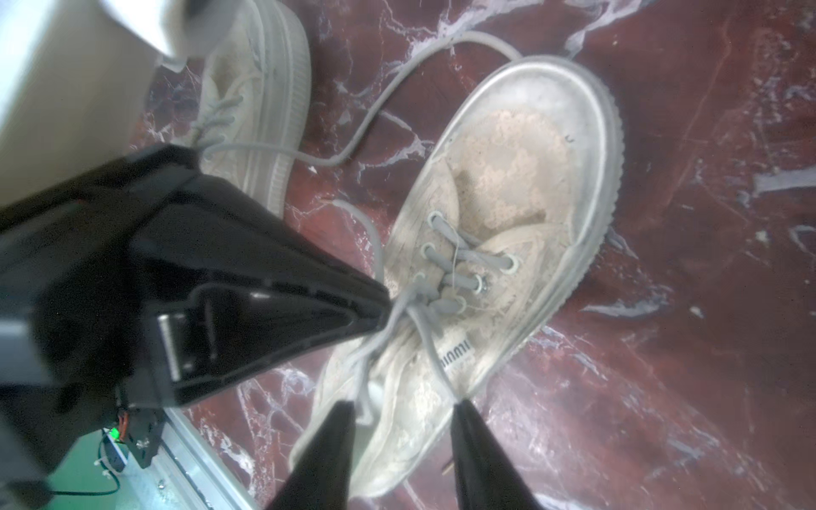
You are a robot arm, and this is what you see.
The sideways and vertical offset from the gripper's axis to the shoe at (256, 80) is 4.4 inches left and 3.9 inches up.
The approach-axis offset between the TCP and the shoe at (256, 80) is 7.3 inches.
